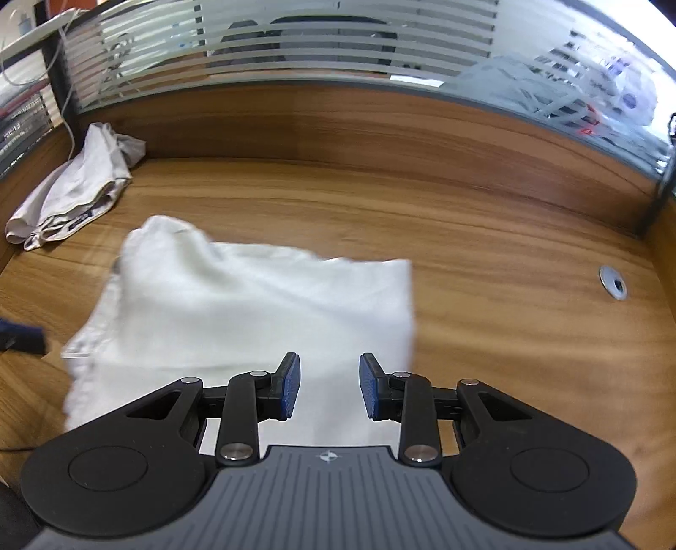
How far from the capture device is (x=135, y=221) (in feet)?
1.35

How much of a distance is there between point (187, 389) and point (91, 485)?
46 mm

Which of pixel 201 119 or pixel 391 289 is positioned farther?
pixel 201 119

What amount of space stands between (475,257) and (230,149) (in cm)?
42.3

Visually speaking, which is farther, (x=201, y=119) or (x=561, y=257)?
(x=201, y=119)

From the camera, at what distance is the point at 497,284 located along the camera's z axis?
325 millimetres

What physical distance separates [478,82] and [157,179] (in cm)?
52.7

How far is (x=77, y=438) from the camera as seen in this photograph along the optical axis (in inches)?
1.92

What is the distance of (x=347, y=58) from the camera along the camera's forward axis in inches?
13.61

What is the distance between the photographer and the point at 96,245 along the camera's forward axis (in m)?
0.39

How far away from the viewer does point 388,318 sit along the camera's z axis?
0.29 metres

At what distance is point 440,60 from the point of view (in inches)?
12.46

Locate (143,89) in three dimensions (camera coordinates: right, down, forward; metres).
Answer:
(-0.325, -0.356, 0.422)

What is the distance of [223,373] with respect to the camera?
0.26 m

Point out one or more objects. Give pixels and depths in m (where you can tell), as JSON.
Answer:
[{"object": "metal grommet", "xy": [613, 282]}, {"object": "wooden back panel", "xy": [338, 127], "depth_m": 0.426}]

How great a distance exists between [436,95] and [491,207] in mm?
176

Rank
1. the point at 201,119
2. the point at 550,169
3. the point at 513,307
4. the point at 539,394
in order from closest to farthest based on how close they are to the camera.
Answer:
1. the point at 539,394
2. the point at 513,307
3. the point at 550,169
4. the point at 201,119

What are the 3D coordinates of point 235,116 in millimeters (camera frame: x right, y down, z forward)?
(-140, -270, 441)
